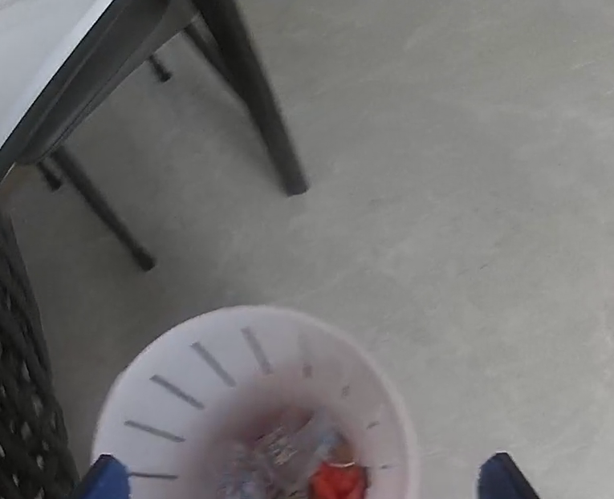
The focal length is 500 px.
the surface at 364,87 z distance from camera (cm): 117.7
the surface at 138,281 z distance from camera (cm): 100.0
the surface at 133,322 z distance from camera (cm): 95.8
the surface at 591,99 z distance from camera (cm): 109.6
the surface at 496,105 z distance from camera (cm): 110.9
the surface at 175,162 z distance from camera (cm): 113.7
